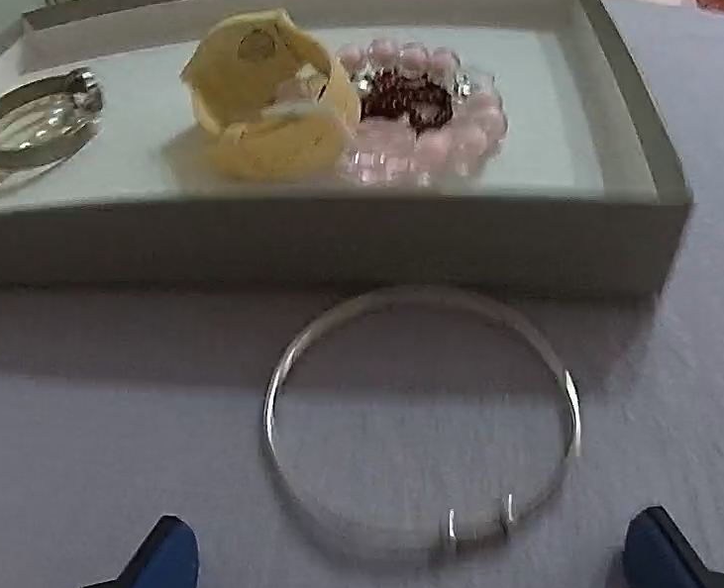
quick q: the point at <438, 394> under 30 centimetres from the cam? Yep.
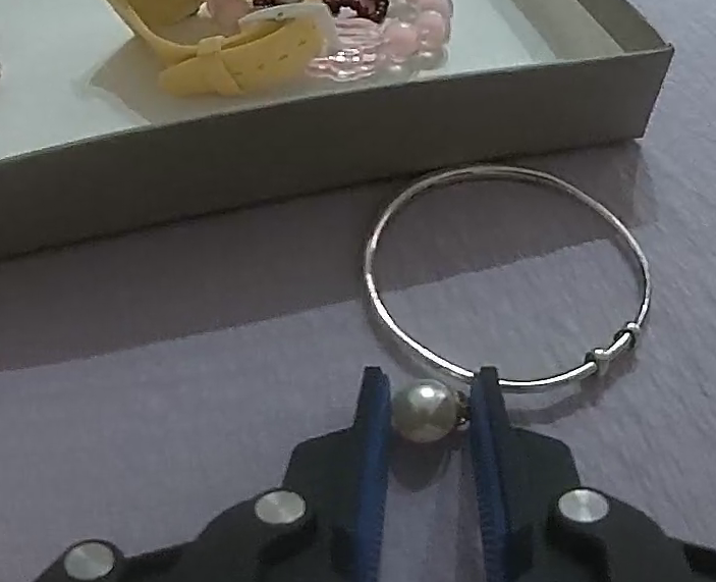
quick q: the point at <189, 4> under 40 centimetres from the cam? Yep.
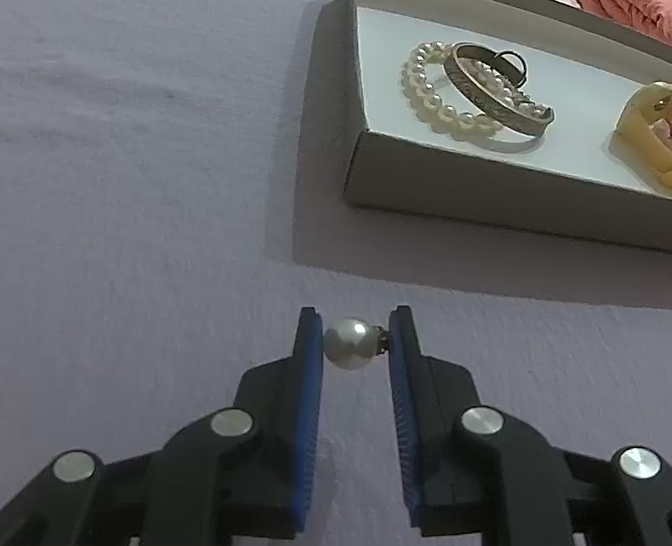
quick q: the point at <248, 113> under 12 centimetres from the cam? Nope.
